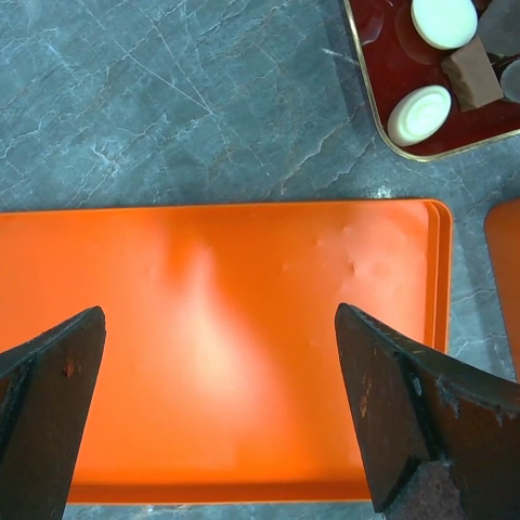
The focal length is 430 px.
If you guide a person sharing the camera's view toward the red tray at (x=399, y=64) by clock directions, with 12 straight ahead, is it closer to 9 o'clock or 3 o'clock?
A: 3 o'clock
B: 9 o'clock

A: 3 o'clock

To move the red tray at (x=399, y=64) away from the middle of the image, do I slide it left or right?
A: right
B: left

A: right

